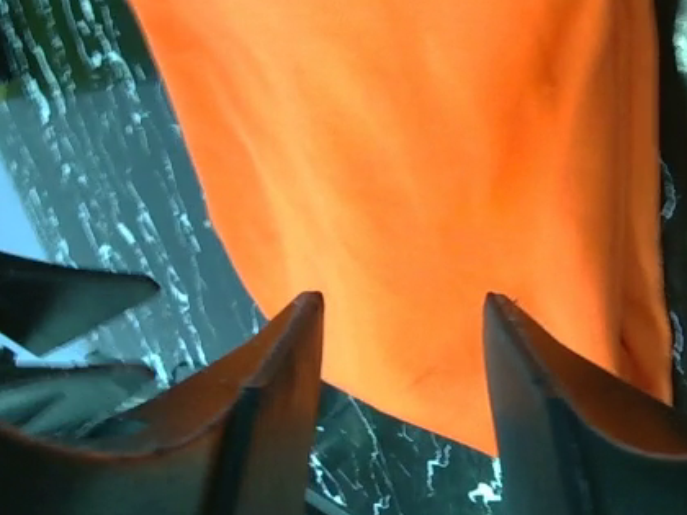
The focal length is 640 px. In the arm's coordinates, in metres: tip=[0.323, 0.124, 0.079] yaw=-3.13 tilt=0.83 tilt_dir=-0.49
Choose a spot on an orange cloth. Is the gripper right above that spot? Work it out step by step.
Orange cloth: at (399, 35)
Spot straight below the gripper: (511, 237)
Gap right in the picture ≈ -0.035 m
Gap up in the picture ≈ 0.050 m
Picture right, in the arm's axes = (cos(yaw), sin(yaw)) = (cos(-3.13), sin(-3.13)) = (-1.000, -0.012)
Picture up, in the arm's axes = (-sin(yaw), cos(yaw)) = (0.012, -1.000)
Move = gap right × picture right + gap up × picture up = -0.035 × (-1.000, -0.012) + 0.050 × (0.012, -1.000) = (0.036, -0.050) m
New position = tip + move = (0.323, 0.124) + (0.036, -0.050) = (0.359, 0.074) m
Length of the move = √(0.036² + (-0.050)²) = 0.062 m
Lined up (within 0.02 m)? 0.062 ≥ 0.02, so no
